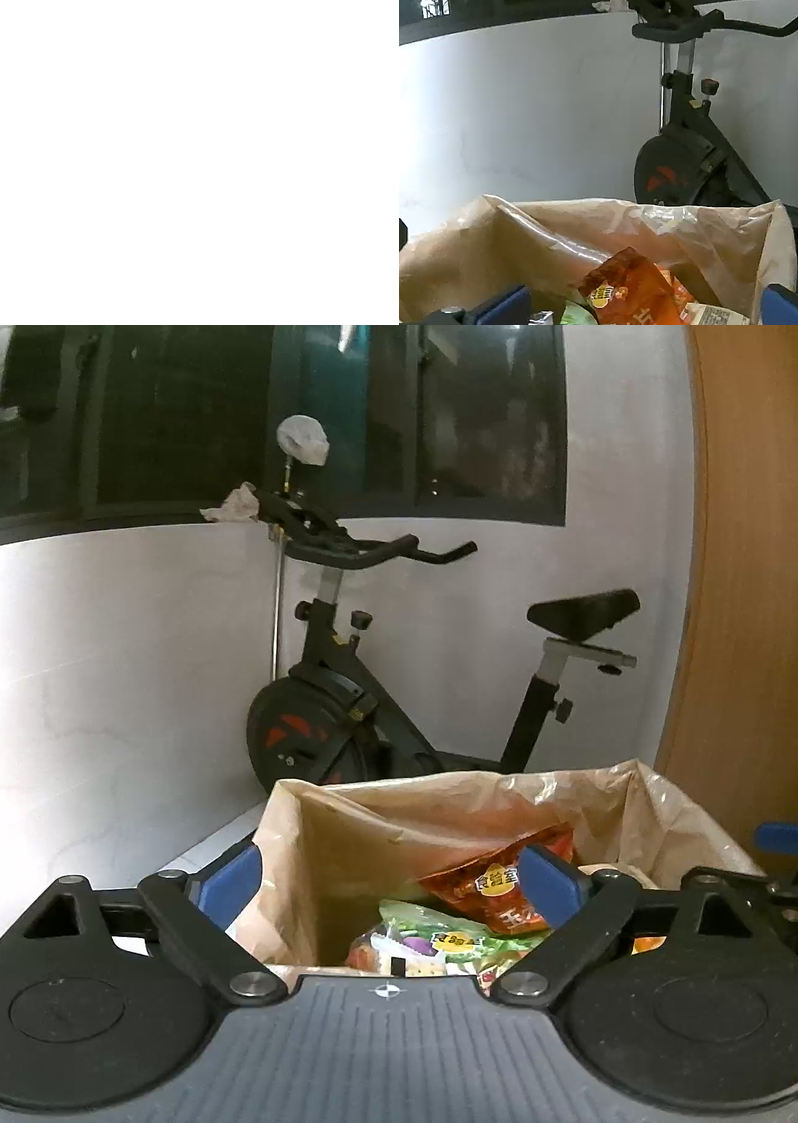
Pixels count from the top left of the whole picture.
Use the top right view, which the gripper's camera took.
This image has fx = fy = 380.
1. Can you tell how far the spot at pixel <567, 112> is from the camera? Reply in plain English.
Looking through the camera, the spot at pixel <567, 112> is about 139.6 centimetres away.
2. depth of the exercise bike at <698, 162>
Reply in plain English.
Looking through the camera, the exercise bike at <698, 162> is about 113.3 centimetres away.
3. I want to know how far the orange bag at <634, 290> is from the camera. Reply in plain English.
The orange bag at <634, 290> sits 27.7 centimetres from the camera.
